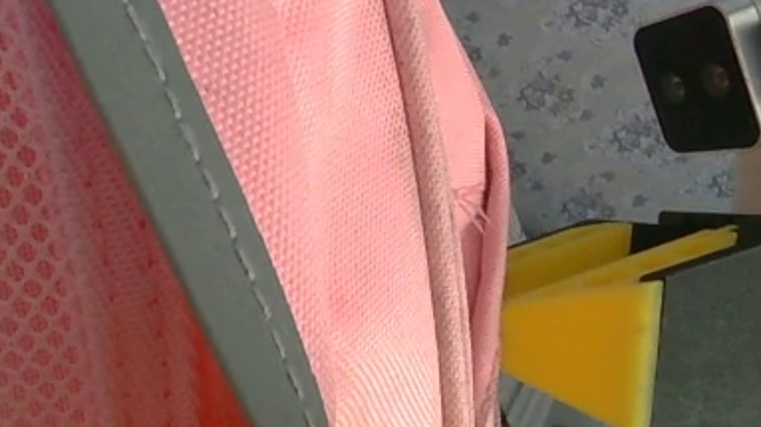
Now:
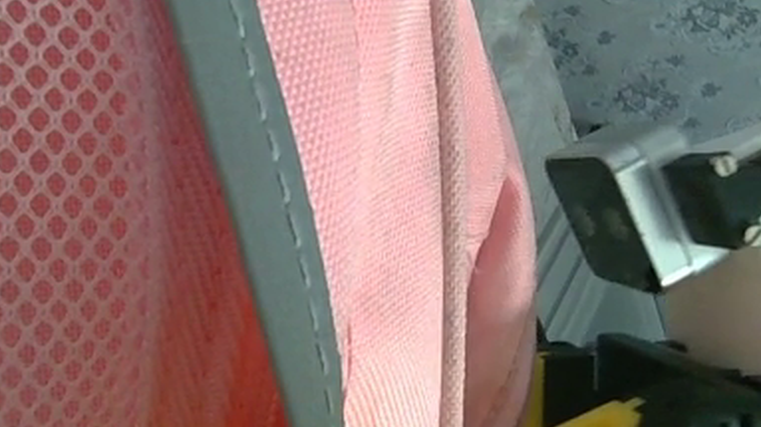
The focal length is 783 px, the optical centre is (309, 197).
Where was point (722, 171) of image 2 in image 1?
moved
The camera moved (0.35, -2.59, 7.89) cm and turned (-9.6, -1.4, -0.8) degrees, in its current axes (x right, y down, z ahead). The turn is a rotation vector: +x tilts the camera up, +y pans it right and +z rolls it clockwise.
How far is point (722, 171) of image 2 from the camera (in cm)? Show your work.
Same point in image 1: it moved, so can't triangulate
Depth by eye ≈ 18.2 cm
